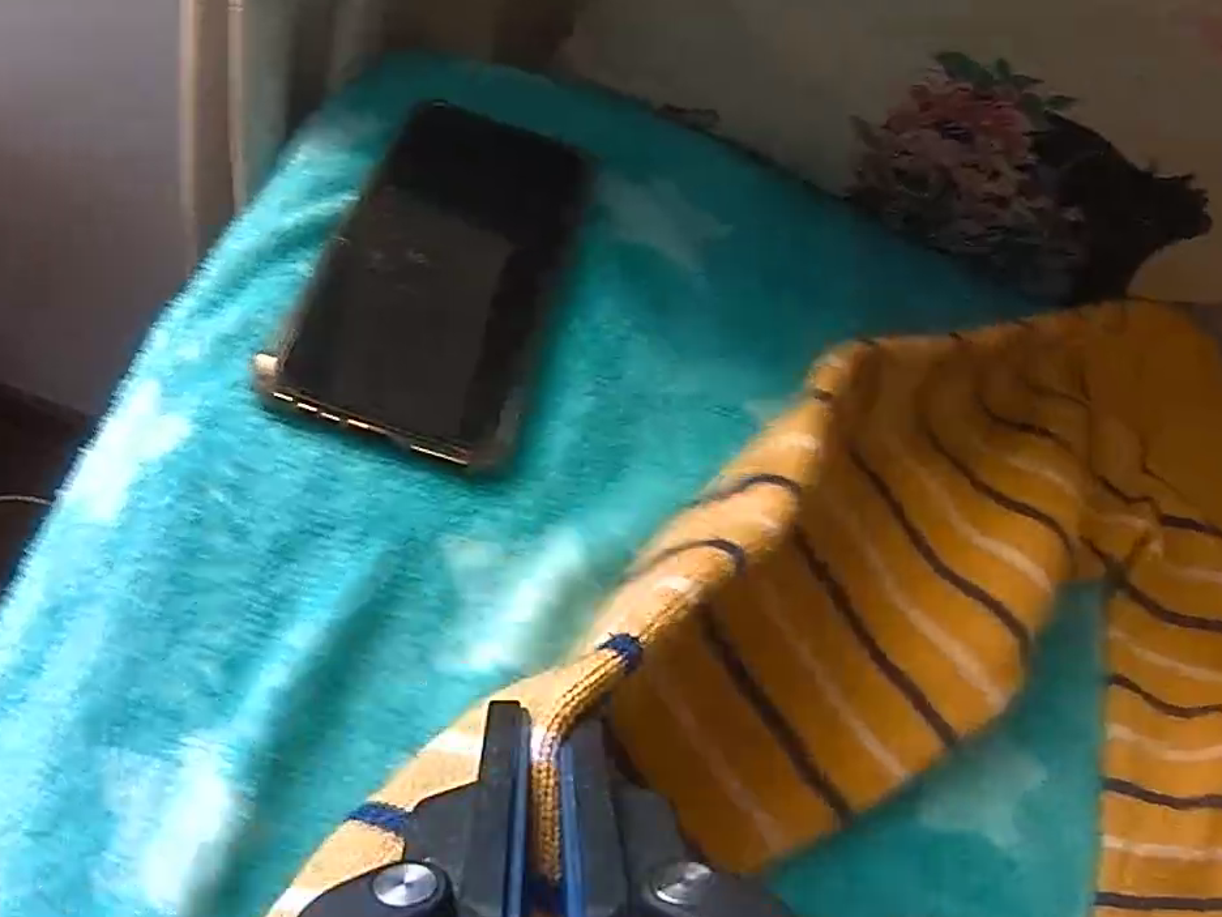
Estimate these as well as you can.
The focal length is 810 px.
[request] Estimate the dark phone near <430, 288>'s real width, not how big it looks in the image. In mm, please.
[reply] 74
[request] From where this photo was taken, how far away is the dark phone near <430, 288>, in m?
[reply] 0.245
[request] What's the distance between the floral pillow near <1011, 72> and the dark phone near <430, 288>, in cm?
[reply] 21.7
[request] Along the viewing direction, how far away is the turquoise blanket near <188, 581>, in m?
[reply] 0.187
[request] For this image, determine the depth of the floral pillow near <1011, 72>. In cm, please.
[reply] 21.3
